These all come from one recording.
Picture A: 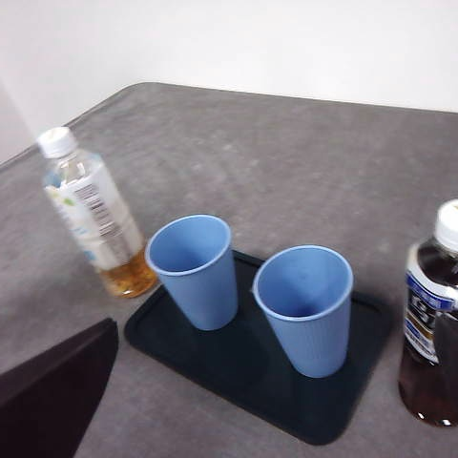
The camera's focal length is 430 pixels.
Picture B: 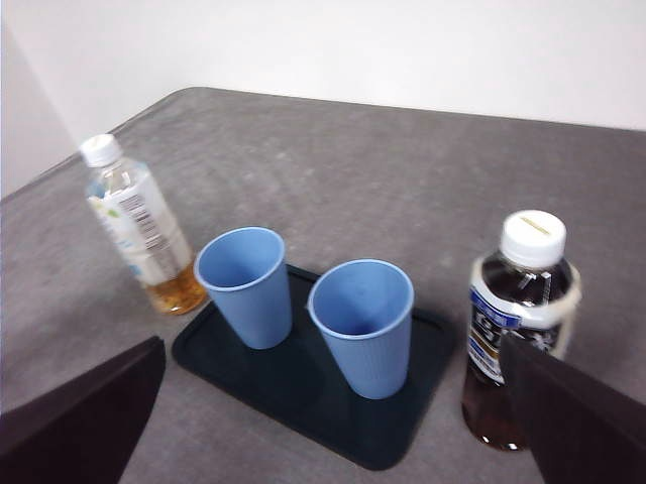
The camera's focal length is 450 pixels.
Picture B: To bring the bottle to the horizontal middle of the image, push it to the right.
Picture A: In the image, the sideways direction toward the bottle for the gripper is left.
